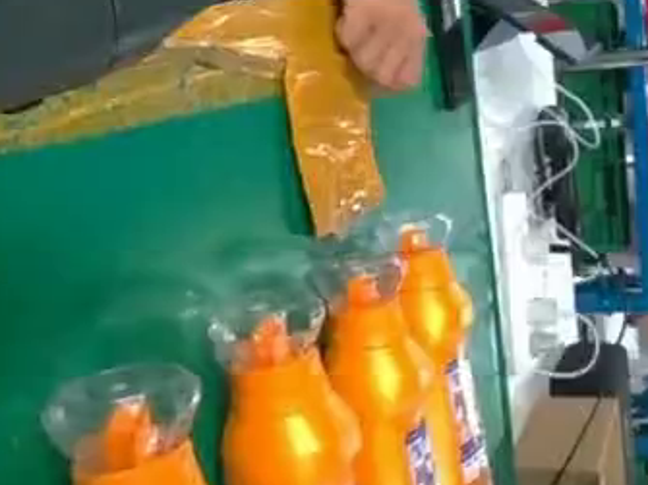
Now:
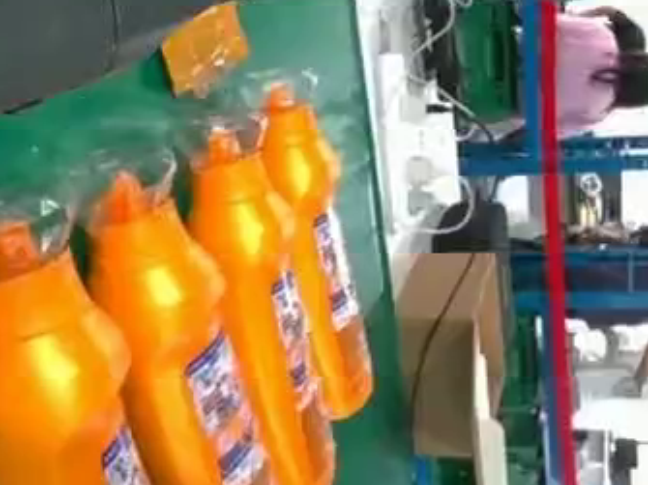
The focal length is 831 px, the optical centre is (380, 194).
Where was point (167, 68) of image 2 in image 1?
[310, 212]
